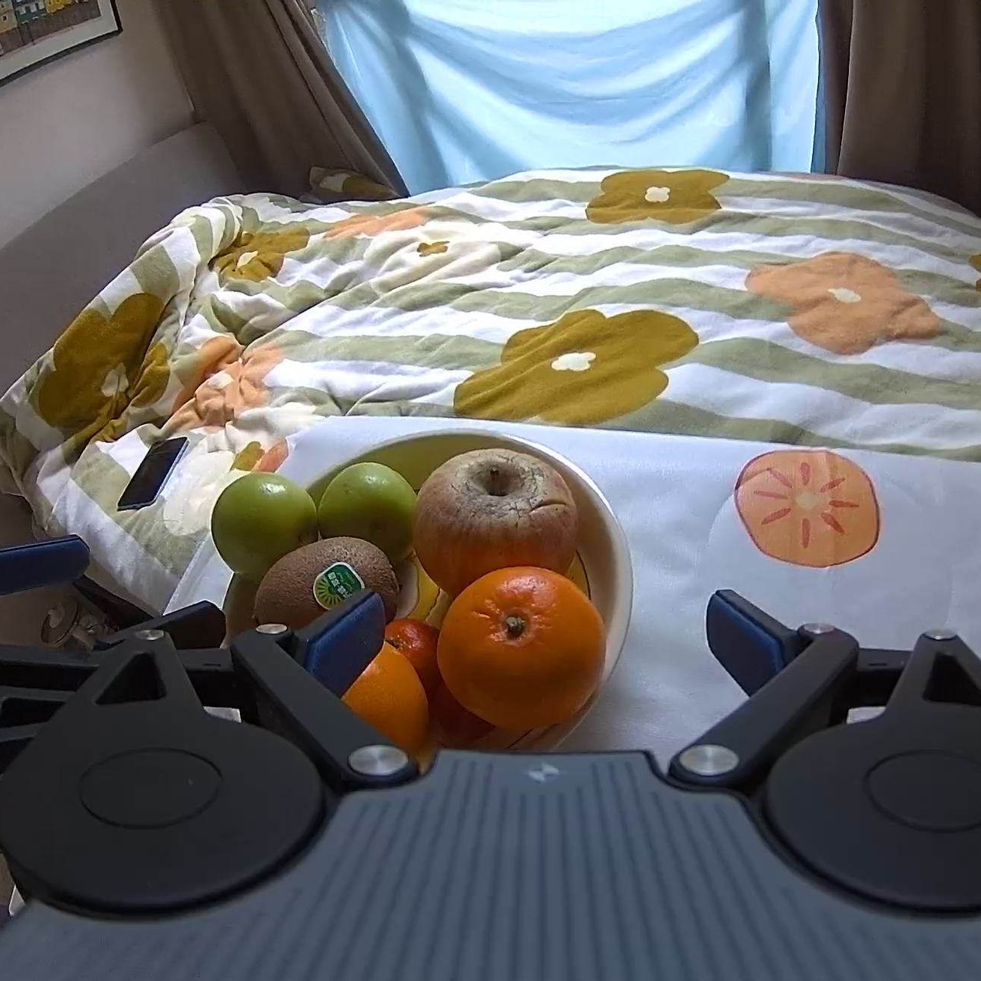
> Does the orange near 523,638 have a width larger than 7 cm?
No.
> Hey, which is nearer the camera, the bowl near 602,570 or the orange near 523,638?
The orange.
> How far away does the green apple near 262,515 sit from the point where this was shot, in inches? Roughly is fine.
9 in.
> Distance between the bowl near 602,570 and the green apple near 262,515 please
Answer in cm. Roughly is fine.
16 cm.
